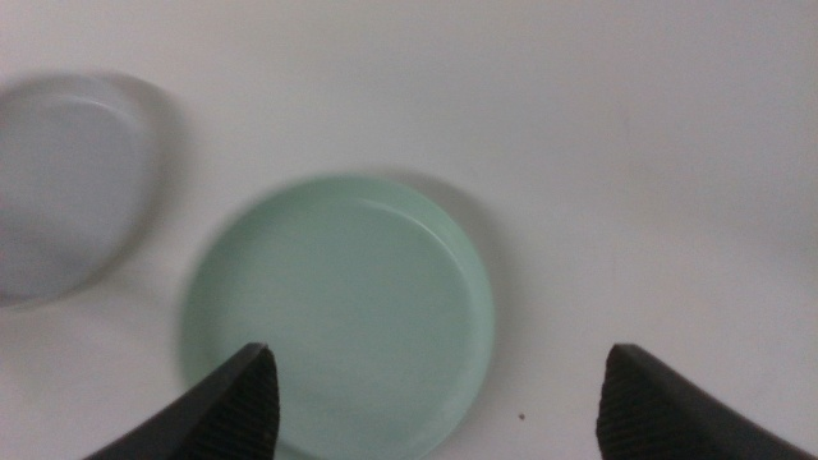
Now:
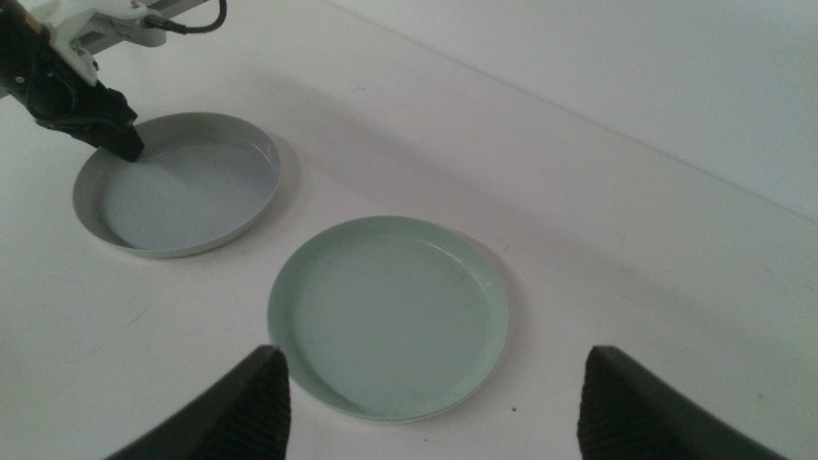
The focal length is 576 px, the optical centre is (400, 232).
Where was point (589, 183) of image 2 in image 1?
[556, 54]
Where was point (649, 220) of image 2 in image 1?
[645, 89]
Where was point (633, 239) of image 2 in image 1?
[627, 125]
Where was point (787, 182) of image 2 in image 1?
out of view
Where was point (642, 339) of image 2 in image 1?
[662, 270]
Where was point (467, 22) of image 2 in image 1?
out of view
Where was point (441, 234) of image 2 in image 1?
[374, 189]
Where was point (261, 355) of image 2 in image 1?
on the gripper
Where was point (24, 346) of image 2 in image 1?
out of view
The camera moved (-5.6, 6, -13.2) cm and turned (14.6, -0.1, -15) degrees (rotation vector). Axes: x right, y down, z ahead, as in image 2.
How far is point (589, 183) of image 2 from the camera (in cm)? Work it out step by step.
In image 1: (556, 54)
Lens distortion: small
Without the rotation = (556, 54) rotated by (-14.6, 0.1, 15) degrees = (572, 249)
Shift in y = 249 - 183 = 66 px
Pixels from centre = 249 - 232 = 17 px
Depth = (focal length · move down - pixels from centre · move ahead) / shift = (576 · 6 - 17 · (-13.2)) / 66 = (3456 - (-224.4)) / 66 = 3680.4 / 66 = 55.8 cm
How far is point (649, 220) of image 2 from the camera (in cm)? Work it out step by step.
In image 1: (645, 89)
Lens distortion: small
Without the rotation = (645, 89) rotated by (-14.6, 0.1, 15) degrees = (652, 304)
Shift in y = 304 - 220 = 84 px
Pixels from centre = 304 - 232 = 72 px
Depth = (focal length · move down - pixels from centre · move ahead) / shift = (576 · 6 - 72 · (-13.2)) / 84 = (3456 - (-950.4)) / 84 = 4406.4 / 84 = 52.5 cm
